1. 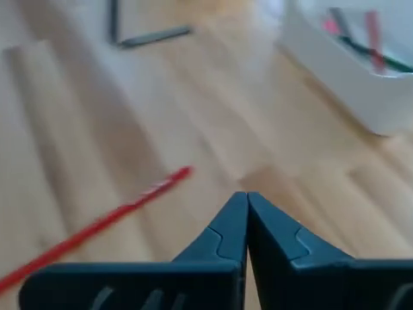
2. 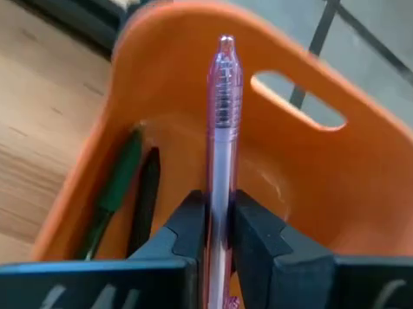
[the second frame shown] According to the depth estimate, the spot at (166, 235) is seven centimetres from the camera.
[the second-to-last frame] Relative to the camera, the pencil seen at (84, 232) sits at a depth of twenty centimetres.
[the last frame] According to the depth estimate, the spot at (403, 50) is one hundred sixty-eight centimetres from the camera.
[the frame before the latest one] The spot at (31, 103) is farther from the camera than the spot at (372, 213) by four centimetres.
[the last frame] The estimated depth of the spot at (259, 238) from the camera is seven centimetres.
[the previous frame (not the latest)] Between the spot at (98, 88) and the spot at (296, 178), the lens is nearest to the spot at (296, 178).
